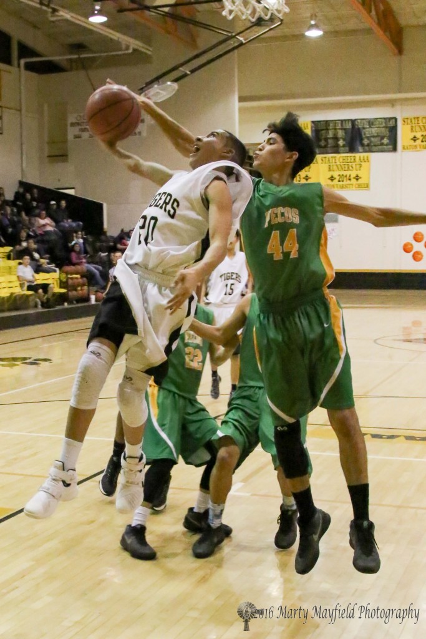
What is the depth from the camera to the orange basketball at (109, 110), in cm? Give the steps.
Edges: (112, 85), (112, 143)
True size across the view ≈ 27.1 cm
Size in the image = 143 − 85 = 58 px
Focal length ≈ 810 px
Depth = focal length × true size ÷ size in the image = 810 × 27.1 ÷ 58 = 378.5 cm
